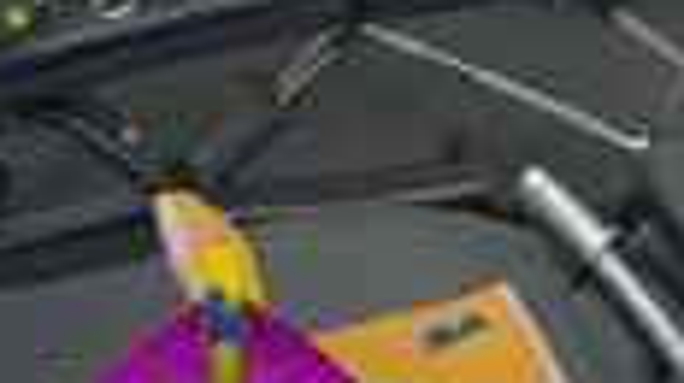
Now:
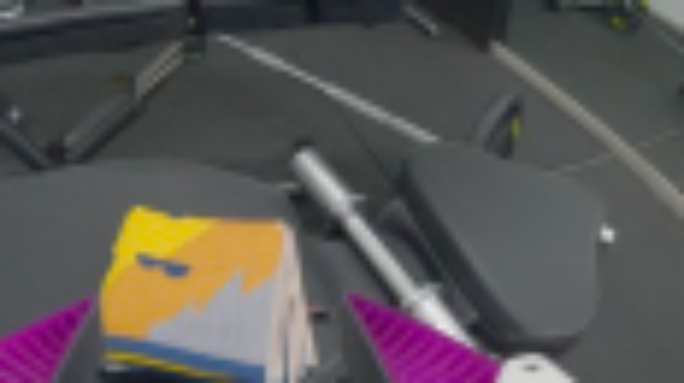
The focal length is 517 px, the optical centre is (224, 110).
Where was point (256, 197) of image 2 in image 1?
[508, 248]
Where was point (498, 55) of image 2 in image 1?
[621, 23]
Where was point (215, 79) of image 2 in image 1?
[342, 70]
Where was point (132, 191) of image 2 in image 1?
[345, 261]
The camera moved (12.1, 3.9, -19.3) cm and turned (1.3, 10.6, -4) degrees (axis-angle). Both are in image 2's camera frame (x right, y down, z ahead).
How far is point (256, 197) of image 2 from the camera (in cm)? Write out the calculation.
In image 1: (508, 248)
Lens distortion: too large to triangulate
Estimated depth ≈ 59.3 cm
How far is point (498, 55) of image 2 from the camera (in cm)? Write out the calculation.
In image 1: (621, 23)
Lens distortion: too large to triangulate
Estimated depth ≈ 230.6 cm
